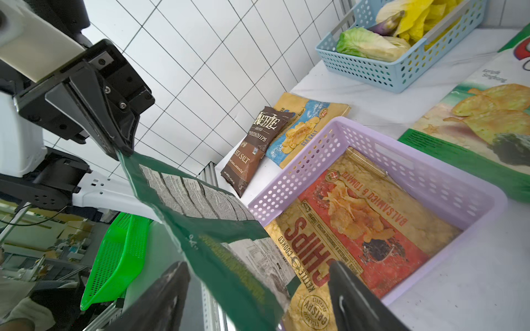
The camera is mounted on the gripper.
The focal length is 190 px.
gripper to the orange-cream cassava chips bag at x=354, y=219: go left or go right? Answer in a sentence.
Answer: The lateral correction needed for the orange-cream cassava chips bag at x=354, y=219 is to the right.
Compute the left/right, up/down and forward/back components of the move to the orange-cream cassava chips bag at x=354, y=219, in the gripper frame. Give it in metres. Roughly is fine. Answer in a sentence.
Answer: The hand-frame displacement from the fingertips to the orange-cream cassava chips bag at x=354, y=219 is 0.17 m right, 0.14 m down and 0.19 m forward.
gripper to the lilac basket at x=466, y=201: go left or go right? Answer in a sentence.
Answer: The lateral correction needed for the lilac basket at x=466, y=201 is to the right.
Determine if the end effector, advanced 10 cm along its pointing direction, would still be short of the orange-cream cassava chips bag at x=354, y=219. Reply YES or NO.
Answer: YES.
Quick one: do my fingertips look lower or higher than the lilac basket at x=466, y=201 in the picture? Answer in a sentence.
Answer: The fingertips are lower in the picture.
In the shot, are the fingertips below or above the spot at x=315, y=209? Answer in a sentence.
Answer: In the shot, the fingertips are below the spot at x=315, y=209.
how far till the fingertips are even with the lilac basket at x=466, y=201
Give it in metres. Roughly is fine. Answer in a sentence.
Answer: In the gripper's forward direction, the gap from the tips to the lilac basket at x=466, y=201 measures 0.13 m.
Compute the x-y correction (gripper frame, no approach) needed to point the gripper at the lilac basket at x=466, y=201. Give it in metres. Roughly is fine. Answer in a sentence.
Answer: The alignment correction needed for the lilac basket at x=466, y=201 in the gripper frame is 0.26 m right and 0.05 m down.
